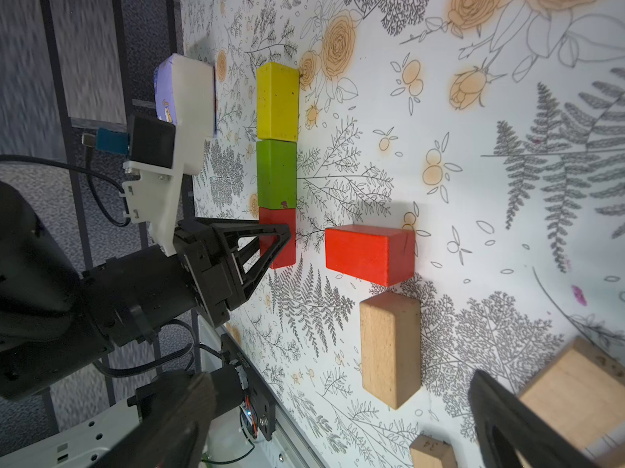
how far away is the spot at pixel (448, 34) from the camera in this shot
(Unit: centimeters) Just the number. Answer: 13.7
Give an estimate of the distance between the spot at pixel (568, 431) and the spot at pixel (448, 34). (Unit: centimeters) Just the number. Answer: 18.7
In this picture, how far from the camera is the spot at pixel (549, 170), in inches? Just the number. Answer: 4.2
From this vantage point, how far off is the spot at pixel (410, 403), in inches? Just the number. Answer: 7.2
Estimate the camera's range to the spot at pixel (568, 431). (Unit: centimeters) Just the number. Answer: 10.0
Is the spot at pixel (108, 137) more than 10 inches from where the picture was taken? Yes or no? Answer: no
